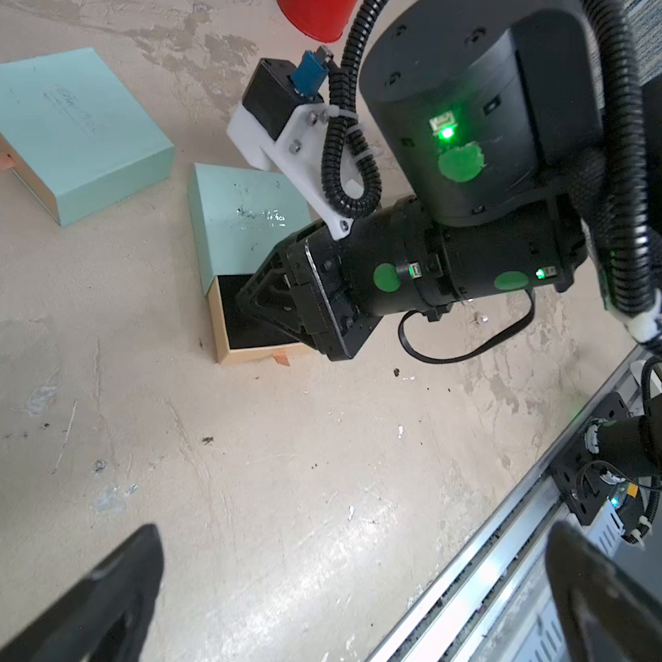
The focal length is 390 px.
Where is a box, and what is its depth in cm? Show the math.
Pixel: (51, 110)
Edge pixels: (13, 164), (116, 78)
Size in the image = sqrt((116 - 13)**2 + (164 - 78)**2) = 134 px
True size ~ 8.8 cm
Depth = focal length * true size / size in the image = 390 * 8.8 / 134 = 25.6 cm
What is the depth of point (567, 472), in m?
0.429
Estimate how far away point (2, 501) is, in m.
0.204
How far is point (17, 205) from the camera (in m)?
0.260
